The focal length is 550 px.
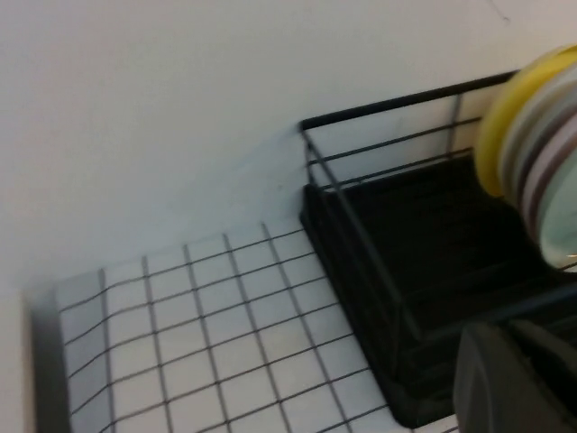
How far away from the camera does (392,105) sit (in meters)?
0.614

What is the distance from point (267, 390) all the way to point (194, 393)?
6.7 centimetres

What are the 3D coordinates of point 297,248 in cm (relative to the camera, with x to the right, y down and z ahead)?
(0.9, 3.1, 63.8)

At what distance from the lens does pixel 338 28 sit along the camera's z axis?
0.524 metres

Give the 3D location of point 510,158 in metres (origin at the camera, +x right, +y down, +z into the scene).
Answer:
(0.225, -0.065, 0.565)

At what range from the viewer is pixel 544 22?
0.604 metres

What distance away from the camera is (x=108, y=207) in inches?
22.56

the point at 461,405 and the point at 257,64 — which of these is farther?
the point at 257,64

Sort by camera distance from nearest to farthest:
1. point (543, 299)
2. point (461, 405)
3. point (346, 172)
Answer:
point (461, 405) < point (543, 299) < point (346, 172)

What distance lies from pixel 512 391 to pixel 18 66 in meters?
0.471

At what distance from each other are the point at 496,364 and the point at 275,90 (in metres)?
0.483

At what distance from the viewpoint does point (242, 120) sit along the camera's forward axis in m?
0.559

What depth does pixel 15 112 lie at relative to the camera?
475mm

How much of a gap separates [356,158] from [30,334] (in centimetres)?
41.4

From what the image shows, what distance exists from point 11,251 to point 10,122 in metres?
0.154

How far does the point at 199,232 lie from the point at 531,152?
14.33 inches

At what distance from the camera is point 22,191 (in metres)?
0.528

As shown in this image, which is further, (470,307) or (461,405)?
(470,307)

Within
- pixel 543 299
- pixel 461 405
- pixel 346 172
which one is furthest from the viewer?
pixel 346 172

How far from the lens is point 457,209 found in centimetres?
65.9

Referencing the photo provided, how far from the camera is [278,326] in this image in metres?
0.559

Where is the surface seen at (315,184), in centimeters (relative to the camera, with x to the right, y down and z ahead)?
(3.0, -4.3, 63.4)
